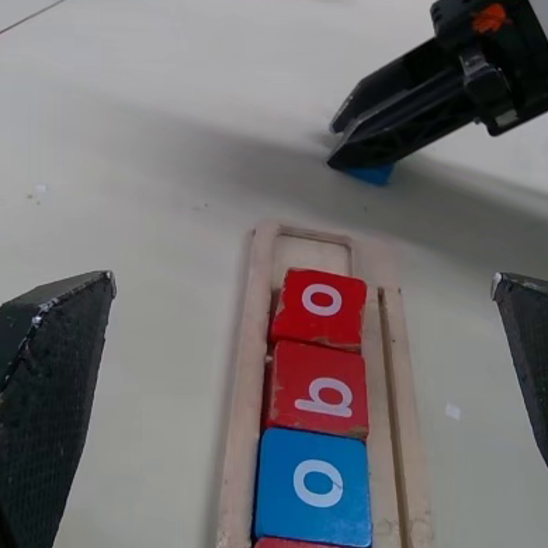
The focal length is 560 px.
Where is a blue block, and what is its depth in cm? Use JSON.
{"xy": [312, 475], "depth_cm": 15.7}
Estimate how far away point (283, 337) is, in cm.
19.1
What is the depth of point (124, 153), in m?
0.252
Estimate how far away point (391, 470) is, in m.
0.166
